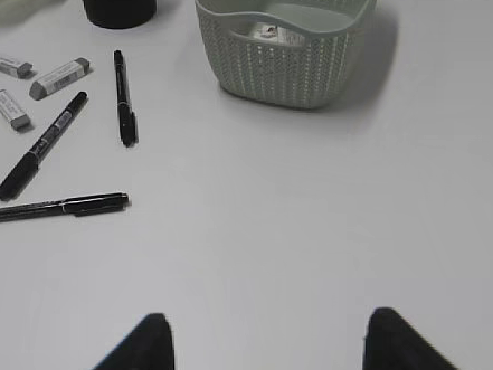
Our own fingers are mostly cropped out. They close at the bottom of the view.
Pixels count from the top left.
Question: Give the lateral move that would center the gripper on the basket at <283, 48>.
Answer: right: 0.017 metres

Question: Operator question: is the black pen at <25, 170> to the gripper's left in this view? Return a boolean.
Answer: true

Question: Identify whether the end effector should move up or down in the wrist image to point at the basket at <283, 48>.
Answer: up

Question: If the hand keeps moving straight where it points, how far until the fingertips are level with the black pen at <25, 170>?
Answer: about 0.344 metres

Question: Report the distance the basket at <283, 48> lies ahead of the fingertips along the gripper's heading.
Answer: about 0.384 metres

